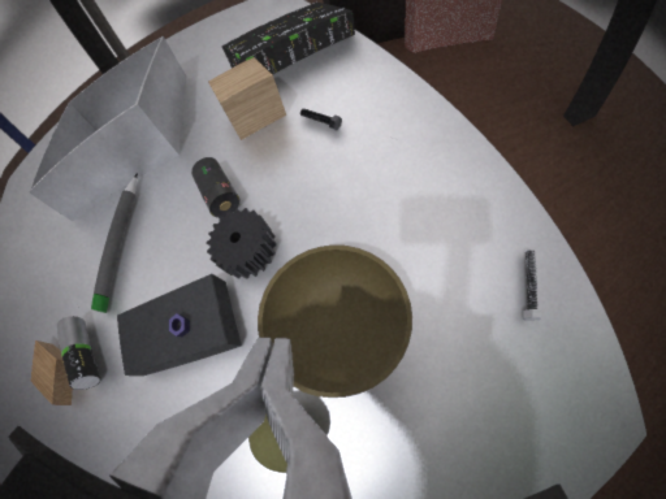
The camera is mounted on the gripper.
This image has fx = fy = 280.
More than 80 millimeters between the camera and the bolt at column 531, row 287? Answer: yep
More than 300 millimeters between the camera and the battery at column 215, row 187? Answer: nope
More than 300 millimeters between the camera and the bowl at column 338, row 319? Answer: nope
